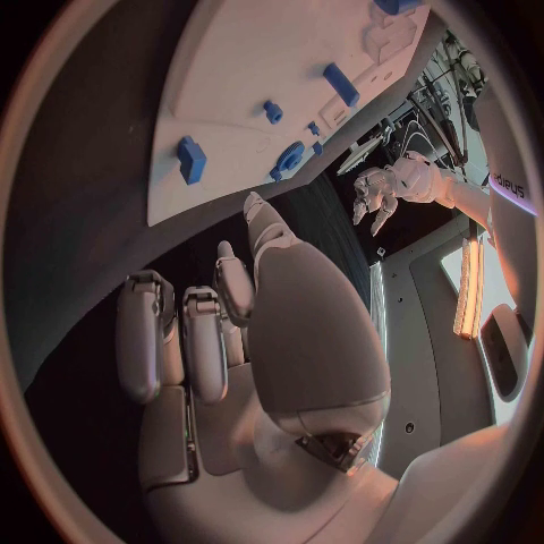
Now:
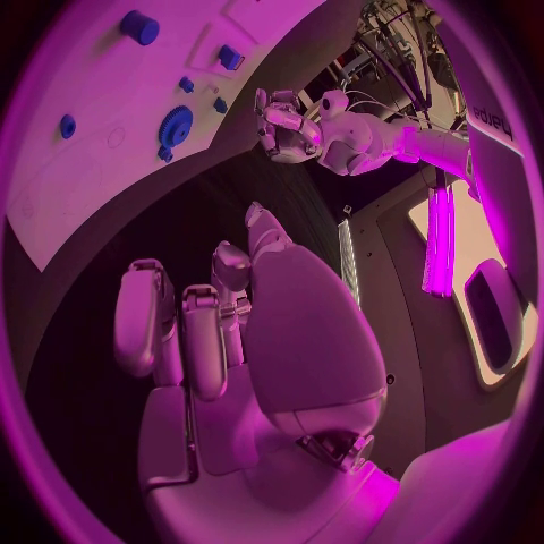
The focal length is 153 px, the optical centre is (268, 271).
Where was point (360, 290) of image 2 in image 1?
[389, 335]
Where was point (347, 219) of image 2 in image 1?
[379, 261]
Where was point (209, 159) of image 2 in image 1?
[285, 186]
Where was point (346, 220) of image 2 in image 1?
[378, 262]
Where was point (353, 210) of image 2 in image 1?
[386, 253]
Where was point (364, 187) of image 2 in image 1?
[399, 231]
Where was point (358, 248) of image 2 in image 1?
[389, 293]
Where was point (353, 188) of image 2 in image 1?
[388, 232]
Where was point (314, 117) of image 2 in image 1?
[357, 159]
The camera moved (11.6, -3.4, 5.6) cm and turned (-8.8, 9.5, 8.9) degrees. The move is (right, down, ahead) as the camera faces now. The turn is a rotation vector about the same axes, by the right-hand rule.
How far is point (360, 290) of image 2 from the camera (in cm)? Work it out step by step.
Same point in image 1: (389, 335)
Lens distortion: too large to triangulate
Depth by eye ≈ 166.2 cm
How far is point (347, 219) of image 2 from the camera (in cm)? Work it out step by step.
Same point in image 1: (379, 261)
Lens distortion: too large to triangulate
Depth by eye ≈ 258.2 cm
